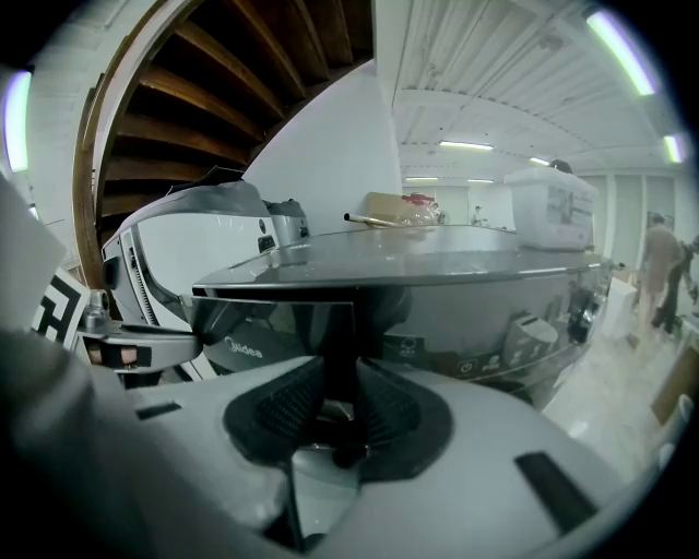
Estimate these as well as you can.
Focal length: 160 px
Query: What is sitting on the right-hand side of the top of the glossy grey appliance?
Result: A white plastic bin
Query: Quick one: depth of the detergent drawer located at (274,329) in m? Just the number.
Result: 0.11
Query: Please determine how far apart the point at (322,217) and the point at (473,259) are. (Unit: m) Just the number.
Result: 1.46
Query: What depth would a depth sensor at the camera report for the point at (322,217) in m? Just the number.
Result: 1.45
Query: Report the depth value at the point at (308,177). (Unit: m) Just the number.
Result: 1.32
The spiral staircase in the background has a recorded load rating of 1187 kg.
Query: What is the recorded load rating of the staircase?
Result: 1187 kg
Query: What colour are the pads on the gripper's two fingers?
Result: Black
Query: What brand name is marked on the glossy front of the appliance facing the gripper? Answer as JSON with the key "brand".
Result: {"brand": "Midea"}
